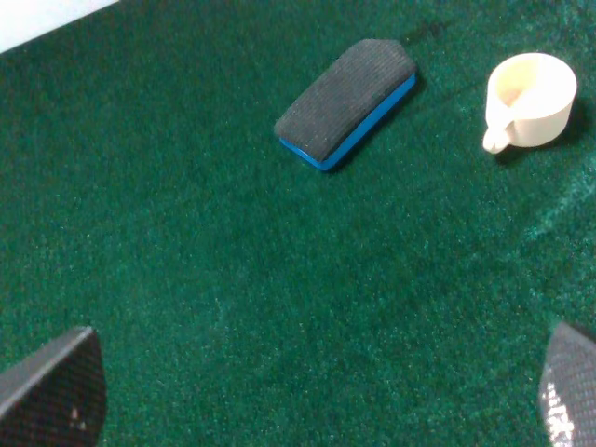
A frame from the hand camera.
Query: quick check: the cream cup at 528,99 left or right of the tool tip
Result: Right.
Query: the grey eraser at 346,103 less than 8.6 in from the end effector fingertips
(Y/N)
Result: N.
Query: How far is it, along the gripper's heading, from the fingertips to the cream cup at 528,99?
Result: Looks like 0.292 m.
